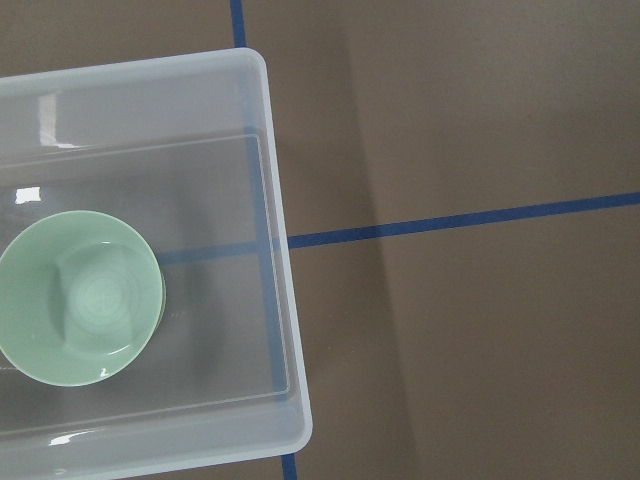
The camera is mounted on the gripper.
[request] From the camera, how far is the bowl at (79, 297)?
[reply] about 0.366 metres
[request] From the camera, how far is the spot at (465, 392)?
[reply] about 0.362 metres
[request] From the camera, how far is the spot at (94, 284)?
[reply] about 0.368 metres
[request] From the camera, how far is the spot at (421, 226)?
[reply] about 0.380 metres
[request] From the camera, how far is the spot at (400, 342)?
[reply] about 0.366 metres
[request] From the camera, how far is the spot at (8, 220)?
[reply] about 0.374 metres
